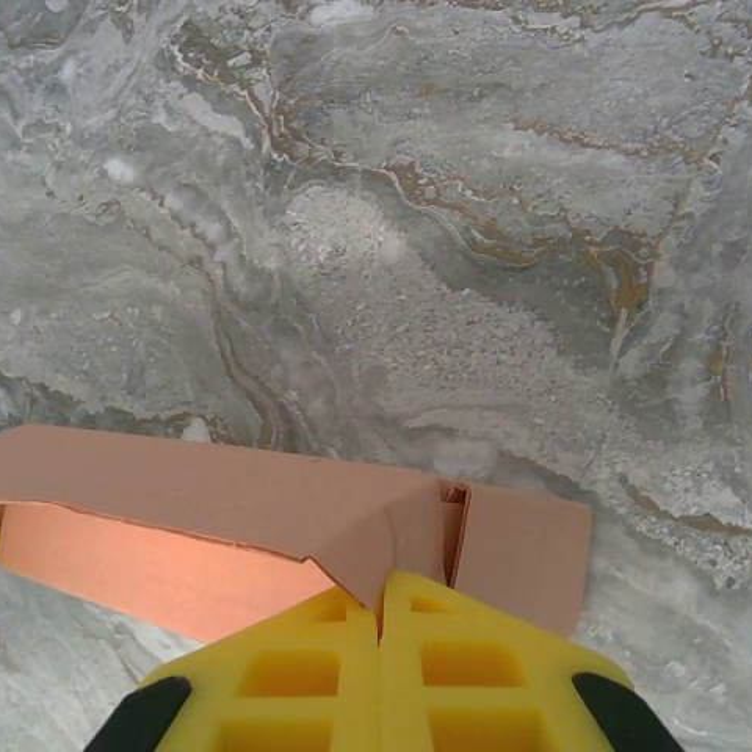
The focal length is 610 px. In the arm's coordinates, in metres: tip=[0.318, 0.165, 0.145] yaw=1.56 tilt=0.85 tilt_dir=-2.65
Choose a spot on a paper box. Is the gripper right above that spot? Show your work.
Paper box: pixel (320, 517)
Where the gripper would land: (543, 579)
Offset right in the image ≈ -0.006 m
Offset up in the image ≈ 0.013 m
Image right, in the arm's axes = (cos(yaw), sin(yaw)) = (cos(1.56), sin(1.56)) = (0.011, 1.000)
Image up, in the arm's axes = (-sin(yaw), cos(yaw)) = (-1.000, 0.011)
Move = offset right · image right + offset up · image up = -0.006 · (0.011, 1.000) + 0.013 · (-1.000, 0.011) = (-0.013, -0.006) m
New position = tip + move = (0.318, 0.165) + (-0.013, -0.006) = (0.305, 0.159) m
Length of the move = √((-0.013)² + (-0.006)²) = 0.014 m
Lined up (within 0.02 m)? 0.014 < 0.02, so yes
